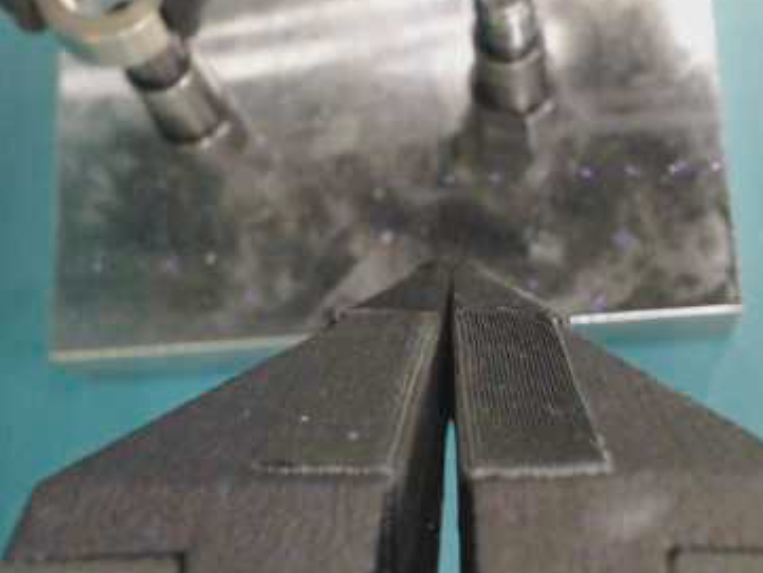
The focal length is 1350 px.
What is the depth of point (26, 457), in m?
0.31
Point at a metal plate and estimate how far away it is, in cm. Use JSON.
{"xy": [633, 130], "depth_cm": 29.4}
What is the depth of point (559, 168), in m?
0.29
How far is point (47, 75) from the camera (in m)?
0.33
